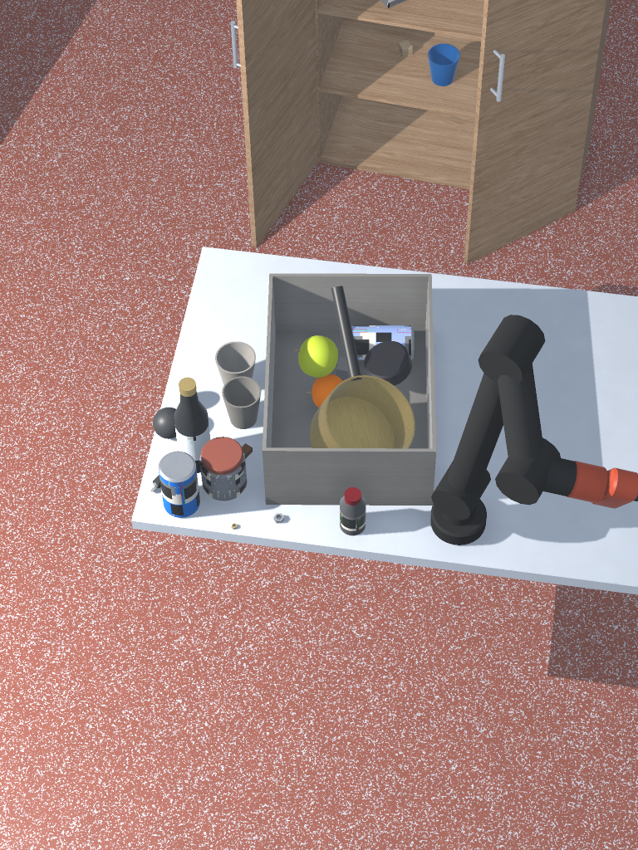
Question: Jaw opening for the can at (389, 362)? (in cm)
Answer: Somewhere near 9 cm.

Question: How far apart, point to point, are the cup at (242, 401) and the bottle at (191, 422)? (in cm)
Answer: Just about 21 cm.

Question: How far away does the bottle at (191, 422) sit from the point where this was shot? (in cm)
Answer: Its depth is about 327 cm.

